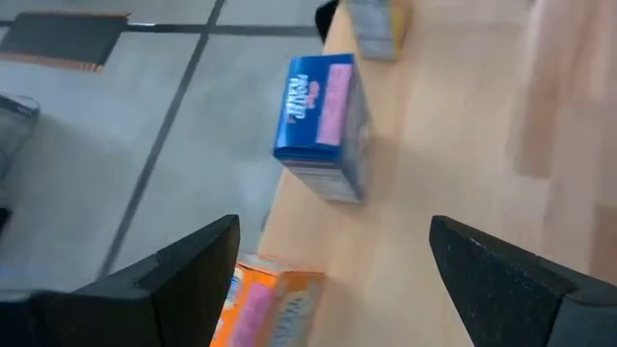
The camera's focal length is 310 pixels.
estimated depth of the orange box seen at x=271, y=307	16.6 cm
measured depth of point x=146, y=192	170.2 cm
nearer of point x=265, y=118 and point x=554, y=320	point x=554, y=320
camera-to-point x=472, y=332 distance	8.4 cm
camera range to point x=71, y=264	171.4 cm
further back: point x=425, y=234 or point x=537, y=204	point x=537, y=204
